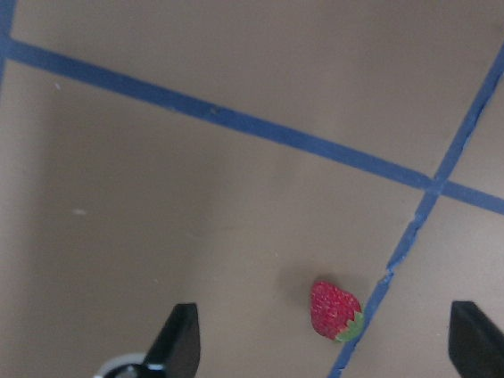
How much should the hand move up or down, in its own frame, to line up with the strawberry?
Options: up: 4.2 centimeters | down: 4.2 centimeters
down: 4.2 centimeters
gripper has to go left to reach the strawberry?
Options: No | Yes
No
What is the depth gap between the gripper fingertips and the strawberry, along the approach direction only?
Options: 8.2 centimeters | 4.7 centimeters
8.2 centimeters
